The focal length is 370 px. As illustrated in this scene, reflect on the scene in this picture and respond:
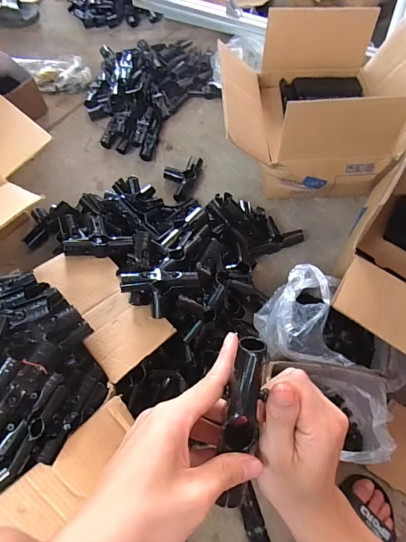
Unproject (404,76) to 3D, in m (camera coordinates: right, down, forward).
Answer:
(0.471, -0.455, 0.859)

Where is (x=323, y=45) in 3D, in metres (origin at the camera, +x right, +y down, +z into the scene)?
(0.309, -0.579, 0.944)

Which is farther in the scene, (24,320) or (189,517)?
(24,320)

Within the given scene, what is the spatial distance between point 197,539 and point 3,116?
36.53 inches

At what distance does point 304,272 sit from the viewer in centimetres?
71.7

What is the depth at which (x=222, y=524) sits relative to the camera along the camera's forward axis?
0.629m

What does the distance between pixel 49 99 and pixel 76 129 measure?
0.453 feet

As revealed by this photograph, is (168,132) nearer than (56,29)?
Yes

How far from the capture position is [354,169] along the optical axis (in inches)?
34.21

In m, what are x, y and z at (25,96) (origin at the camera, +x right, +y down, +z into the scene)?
(-0.474, -0.466, 0.982)

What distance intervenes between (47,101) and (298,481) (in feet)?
3.732

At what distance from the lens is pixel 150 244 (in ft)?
2.241

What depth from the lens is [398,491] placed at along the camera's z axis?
0.658 m

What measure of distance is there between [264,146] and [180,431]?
2.377 feet

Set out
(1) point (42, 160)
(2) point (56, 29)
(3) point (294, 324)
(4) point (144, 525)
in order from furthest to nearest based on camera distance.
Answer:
(2) point (56, 29)
(1) point (42, 160)
(3) point (294, 324)
(4) point (144, 525)

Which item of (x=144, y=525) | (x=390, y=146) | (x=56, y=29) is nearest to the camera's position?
(x=144, y=525)

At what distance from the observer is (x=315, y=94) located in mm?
1004

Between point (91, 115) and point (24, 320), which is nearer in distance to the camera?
point (24, 320)

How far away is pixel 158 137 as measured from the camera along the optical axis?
40.42 inches

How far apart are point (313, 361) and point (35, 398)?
1.486ft

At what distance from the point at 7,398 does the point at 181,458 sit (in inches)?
14.43

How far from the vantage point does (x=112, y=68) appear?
1.075 meters

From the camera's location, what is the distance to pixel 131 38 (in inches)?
48.87
